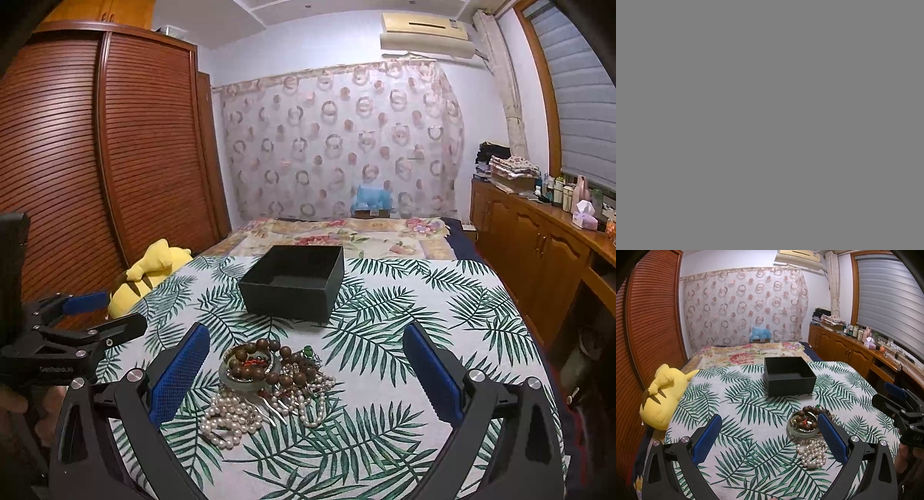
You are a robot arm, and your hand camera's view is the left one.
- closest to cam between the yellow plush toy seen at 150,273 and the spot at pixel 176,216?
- The yellow plush toy seen at 150,273
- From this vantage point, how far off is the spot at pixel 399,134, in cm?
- Roughly 177.4 centimeters
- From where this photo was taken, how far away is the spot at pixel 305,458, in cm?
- Roughly 15.1 centimeters
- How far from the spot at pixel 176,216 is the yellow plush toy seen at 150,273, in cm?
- Roughly 55.5 centimeters
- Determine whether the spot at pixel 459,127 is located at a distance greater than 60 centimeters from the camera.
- Yes
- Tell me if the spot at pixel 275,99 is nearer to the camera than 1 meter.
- No
